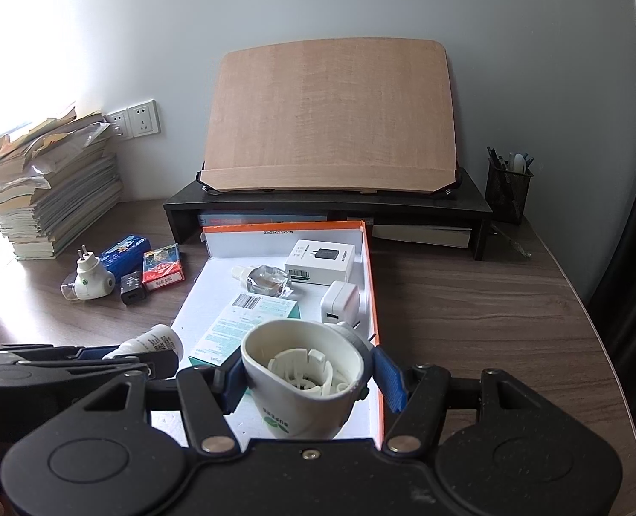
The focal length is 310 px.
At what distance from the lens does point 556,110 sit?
1.423ft

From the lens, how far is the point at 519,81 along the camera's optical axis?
16.94 inches

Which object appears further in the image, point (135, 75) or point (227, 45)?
point (135, 75)

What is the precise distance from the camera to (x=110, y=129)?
2.088 feet

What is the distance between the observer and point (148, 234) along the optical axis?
55.2 centimetres

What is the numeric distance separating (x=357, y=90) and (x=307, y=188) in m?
0.18

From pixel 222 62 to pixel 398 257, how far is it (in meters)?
0.46

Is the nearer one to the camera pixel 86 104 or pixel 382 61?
pixel 382 61

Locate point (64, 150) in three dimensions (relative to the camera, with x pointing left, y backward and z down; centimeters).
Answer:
(52.9, -48.4, -23.7)

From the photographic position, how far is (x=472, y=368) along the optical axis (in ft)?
0.87

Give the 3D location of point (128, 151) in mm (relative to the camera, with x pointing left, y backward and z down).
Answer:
(475, -672, -277)

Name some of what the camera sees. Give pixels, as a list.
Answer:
- mesh pen holder (507,191)

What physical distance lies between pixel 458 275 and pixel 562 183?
0.39m

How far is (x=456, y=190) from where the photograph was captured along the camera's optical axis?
42.7cm

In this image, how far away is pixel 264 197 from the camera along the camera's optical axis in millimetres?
440

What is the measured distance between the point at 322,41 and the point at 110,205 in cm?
64.5

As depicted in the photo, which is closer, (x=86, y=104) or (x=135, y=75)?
(x=135, y=75)

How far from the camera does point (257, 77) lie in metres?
0.47
